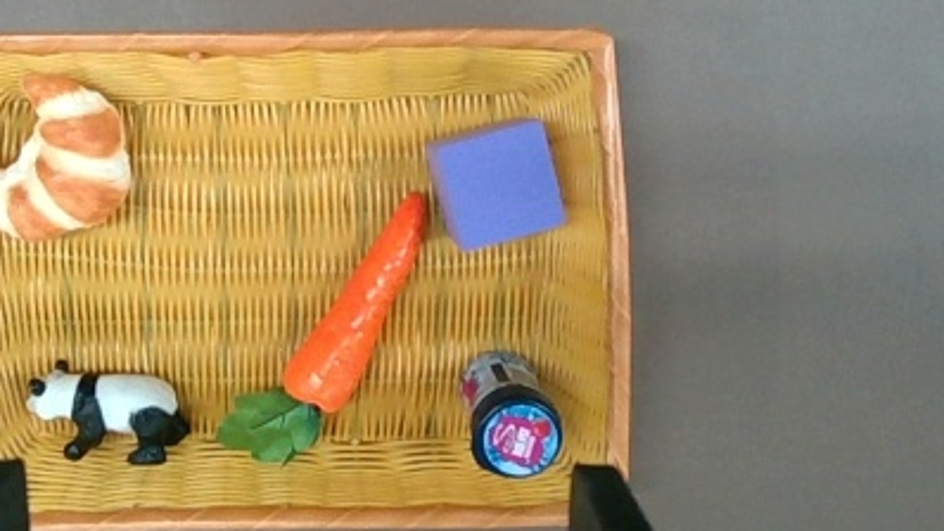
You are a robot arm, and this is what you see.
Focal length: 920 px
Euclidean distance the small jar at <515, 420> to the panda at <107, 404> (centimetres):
24
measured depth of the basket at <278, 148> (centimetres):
57
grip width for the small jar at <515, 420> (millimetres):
45
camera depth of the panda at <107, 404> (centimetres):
54
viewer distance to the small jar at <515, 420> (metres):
0.49
